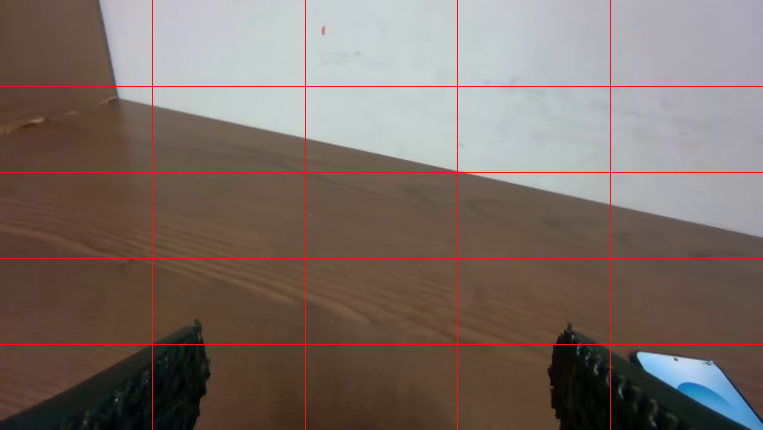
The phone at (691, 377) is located 0.350 metres from the end effector's fingertips.
